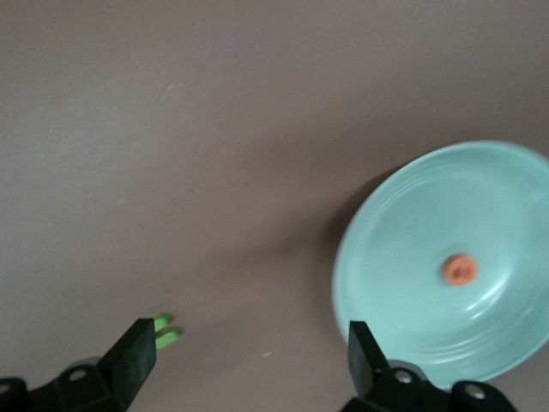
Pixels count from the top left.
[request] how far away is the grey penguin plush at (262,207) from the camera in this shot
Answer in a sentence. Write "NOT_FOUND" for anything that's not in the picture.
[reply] NOT_FOUND
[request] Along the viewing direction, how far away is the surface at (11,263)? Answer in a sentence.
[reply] The camera is separated from the surface at (11,263) by 247 mm.
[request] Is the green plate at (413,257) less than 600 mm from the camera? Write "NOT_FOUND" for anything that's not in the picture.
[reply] yep
